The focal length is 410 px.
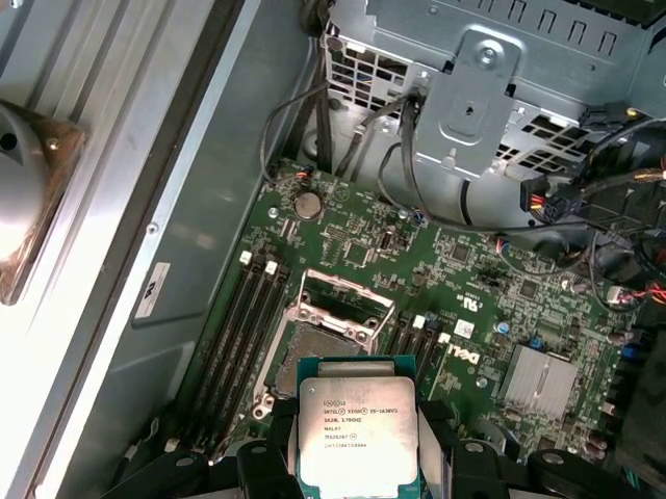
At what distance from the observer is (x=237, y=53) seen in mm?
178

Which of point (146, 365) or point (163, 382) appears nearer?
point (146, 365)

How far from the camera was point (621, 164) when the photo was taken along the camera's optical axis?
240 millimetres

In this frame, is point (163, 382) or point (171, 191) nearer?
point (171, 191)

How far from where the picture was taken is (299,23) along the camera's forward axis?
0.272 m

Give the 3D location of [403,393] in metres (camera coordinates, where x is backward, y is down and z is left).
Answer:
(-0.145, 0.049, -0.025)

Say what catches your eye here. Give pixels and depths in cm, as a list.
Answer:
- cover [346,304]: 31.6 cm

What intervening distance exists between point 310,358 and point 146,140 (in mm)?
283

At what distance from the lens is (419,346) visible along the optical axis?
307 mm

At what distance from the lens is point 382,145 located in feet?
1.110

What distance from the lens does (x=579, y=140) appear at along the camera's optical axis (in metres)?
0.260

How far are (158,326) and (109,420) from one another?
5.7cm

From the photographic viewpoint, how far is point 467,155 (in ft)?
0.784

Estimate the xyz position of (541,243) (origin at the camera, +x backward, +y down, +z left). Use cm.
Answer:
(-32.8, -0.9, -16.7)

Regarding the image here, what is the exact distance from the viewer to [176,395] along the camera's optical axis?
12.36 inches

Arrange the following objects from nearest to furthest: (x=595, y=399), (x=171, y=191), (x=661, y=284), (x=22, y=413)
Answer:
(x=171, y=191) < (x=661, y=284) < (x=595, y=399) < (x=22, y=413)

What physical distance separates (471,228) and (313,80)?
0.169 meters

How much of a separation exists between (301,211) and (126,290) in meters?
0.167
